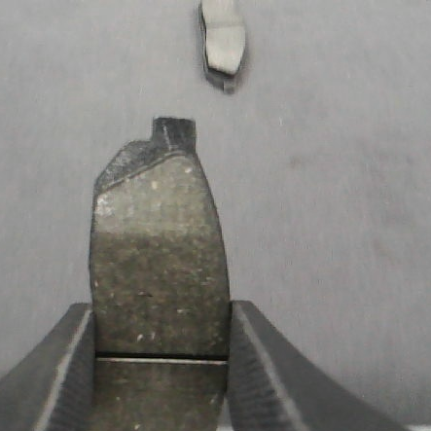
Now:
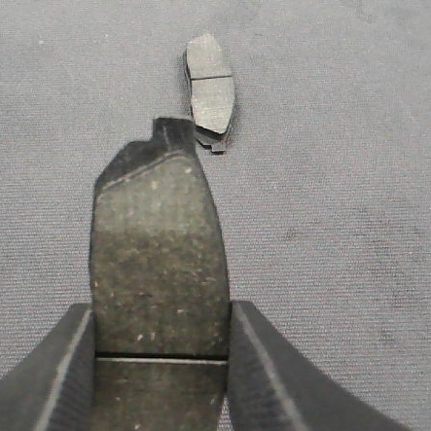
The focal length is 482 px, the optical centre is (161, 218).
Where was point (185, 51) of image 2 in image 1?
[200, 2]
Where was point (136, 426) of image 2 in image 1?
moved
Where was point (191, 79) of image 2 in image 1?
[205, 26]
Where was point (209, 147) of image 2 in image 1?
[221, 85]
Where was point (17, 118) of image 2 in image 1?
[45, 59]
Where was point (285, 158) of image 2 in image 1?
[291, 96]
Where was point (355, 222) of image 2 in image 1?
[353, 152]
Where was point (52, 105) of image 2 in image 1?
[77, 48]
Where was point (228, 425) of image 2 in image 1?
hidden
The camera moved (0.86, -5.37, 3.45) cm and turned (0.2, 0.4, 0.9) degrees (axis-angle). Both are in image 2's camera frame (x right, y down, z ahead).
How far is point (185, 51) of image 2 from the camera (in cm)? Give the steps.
Same point in image 1: (200, 2)
Lens distortion: small
Corrected for the turn = (200, 2) rotated by (-0.2, -0.4, -0.9) degrees = (193, 4)
Parallax in y = 4 − 51 = -47 px
Pixels from centre = 4 − 218 = -214 px
Depth = (focal length × move down − pixels from centre × move ahead) ÷ parallax = (482 × (-5.37) − (-214) × 3.45) ÷ (-47) = (-2588.34 − (-738.3)) ÷ (-47) = -1850.04 ÷ (-47) = 39.4 cm
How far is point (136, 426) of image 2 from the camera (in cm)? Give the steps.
Same point in image 1: it moved, so can't triangulate
Depth by eye ≈ 11.8 cm
